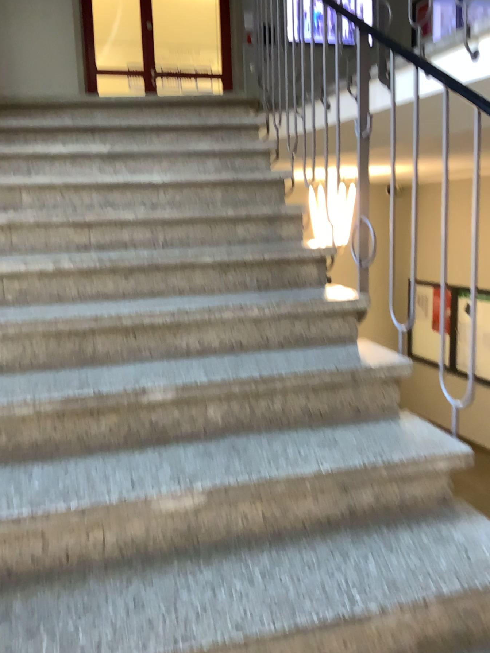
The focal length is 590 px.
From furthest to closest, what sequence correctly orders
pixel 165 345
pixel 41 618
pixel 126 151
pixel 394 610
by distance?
pixel 126 151, pixel 165 345, pixel 394 610, pixel 41 618

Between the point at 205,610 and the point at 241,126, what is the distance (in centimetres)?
266

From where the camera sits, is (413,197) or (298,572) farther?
(413,197)

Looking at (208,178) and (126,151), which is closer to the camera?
(208,178)

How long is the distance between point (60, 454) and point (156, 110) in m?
2.43

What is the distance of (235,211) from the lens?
8.25 ft

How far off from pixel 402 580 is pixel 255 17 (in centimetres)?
336

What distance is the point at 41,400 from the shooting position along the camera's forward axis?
1.61 metres

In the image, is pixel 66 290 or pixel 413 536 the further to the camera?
pixel 66 290

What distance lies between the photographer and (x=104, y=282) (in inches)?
85.8

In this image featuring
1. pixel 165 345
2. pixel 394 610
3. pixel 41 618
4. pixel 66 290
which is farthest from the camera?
pixel 66 290

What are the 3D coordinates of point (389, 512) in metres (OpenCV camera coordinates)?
(0.37, 0.48, 1.54)

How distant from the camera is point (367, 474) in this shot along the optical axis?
4.92 ft

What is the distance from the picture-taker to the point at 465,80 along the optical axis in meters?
2.43

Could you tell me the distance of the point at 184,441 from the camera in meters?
1.68

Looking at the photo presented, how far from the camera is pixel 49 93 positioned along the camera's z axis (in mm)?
3445

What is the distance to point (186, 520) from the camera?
1433 mm

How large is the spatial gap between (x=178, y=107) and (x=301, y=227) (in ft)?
4.90

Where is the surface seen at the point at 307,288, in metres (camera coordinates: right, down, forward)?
(0.24, -0.15, 2.23)

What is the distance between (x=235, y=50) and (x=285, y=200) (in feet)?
5.70

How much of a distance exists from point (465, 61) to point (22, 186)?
6.55ft

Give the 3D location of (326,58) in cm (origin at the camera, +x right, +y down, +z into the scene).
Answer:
(44, -144, 311)

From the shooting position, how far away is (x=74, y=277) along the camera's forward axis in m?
2.16
